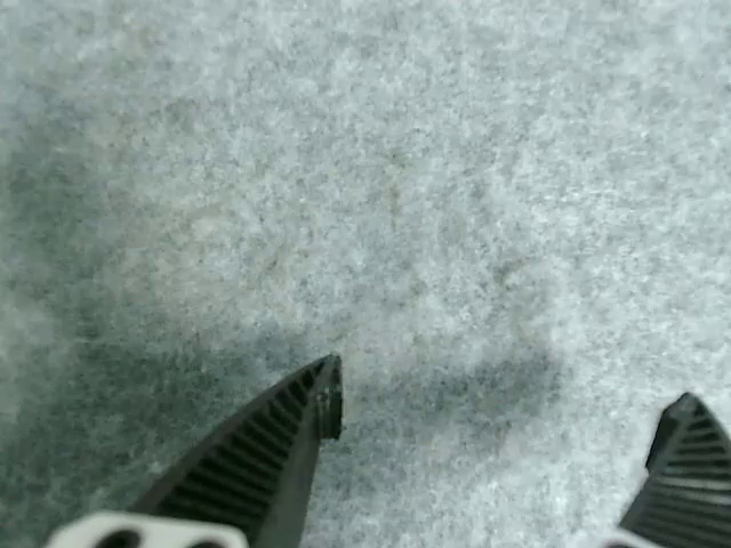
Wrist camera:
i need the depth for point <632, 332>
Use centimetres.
about 14.0 cm
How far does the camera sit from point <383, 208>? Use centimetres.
about 14.6 cm
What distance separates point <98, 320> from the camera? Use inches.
about 5.5 in
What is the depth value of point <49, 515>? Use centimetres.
about 13.2 cm
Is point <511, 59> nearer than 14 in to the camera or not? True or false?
true
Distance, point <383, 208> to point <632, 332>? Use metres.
about 0.076 m
